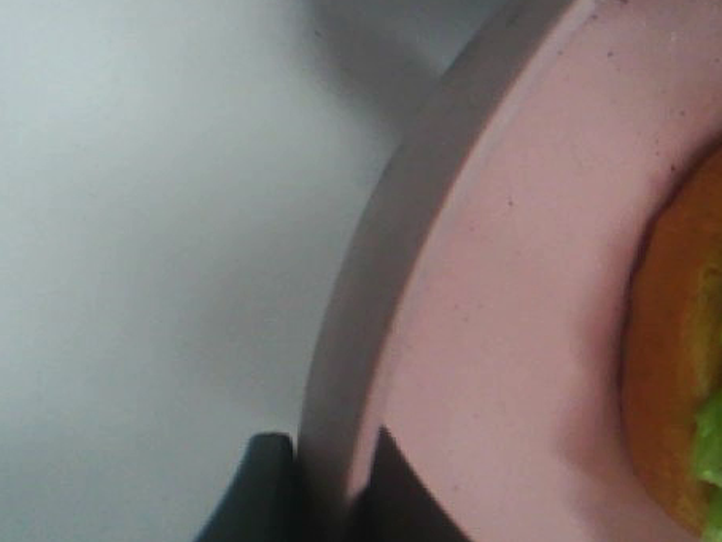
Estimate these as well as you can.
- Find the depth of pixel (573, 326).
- 5.9 inches.
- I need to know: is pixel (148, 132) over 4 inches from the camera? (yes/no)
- Yes.
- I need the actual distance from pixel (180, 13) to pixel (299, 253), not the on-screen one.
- 3.0 inches.
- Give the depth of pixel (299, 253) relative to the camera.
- 9.4 inches.
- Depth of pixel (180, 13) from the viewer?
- 7.6 inches.
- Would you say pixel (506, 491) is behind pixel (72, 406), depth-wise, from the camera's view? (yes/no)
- No.
